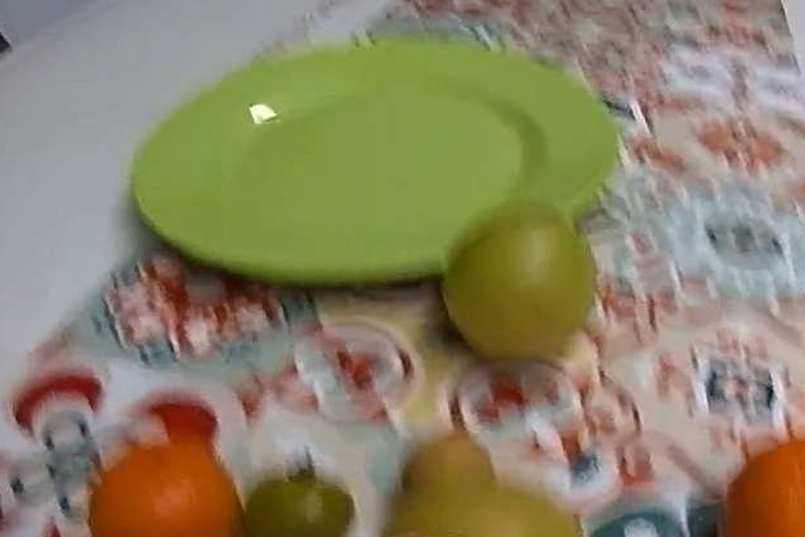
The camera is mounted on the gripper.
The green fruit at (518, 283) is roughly 1.9 inches across.
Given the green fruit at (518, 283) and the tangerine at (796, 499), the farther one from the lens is the green fruit.
